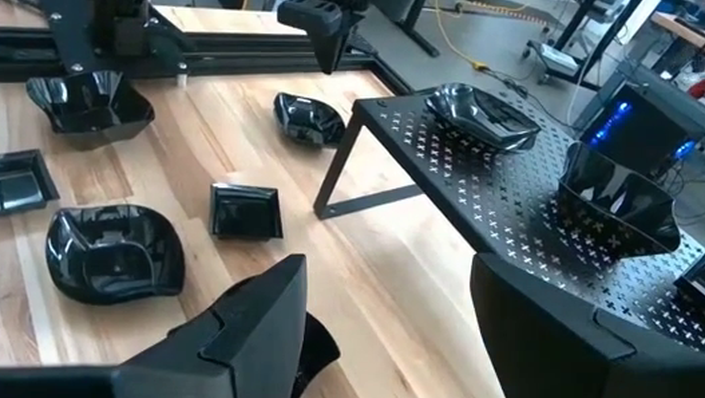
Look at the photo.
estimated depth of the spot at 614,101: 260.8 centimeters
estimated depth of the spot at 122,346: 29.2 centimeters
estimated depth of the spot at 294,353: 9.2 centimeters
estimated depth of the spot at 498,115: 35.1 centimeters
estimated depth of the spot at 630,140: 253.2 centimeters
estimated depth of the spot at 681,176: 262.1 centimeters
